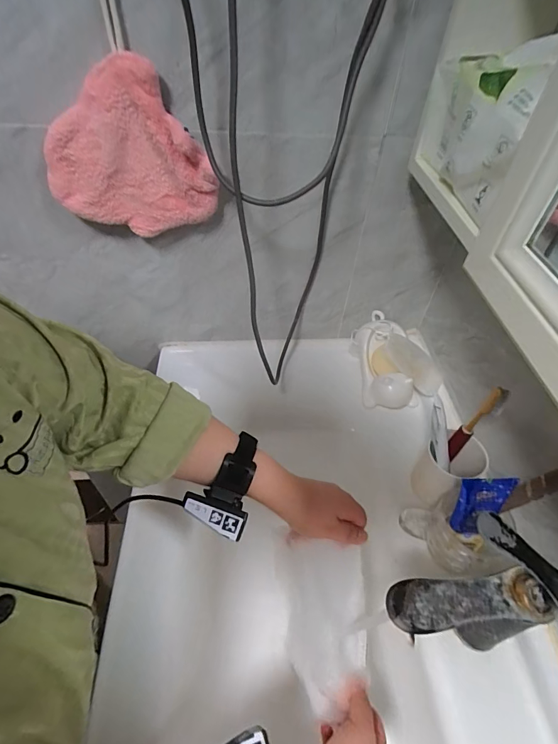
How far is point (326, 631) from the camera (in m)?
0.393
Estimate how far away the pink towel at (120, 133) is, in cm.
43.8
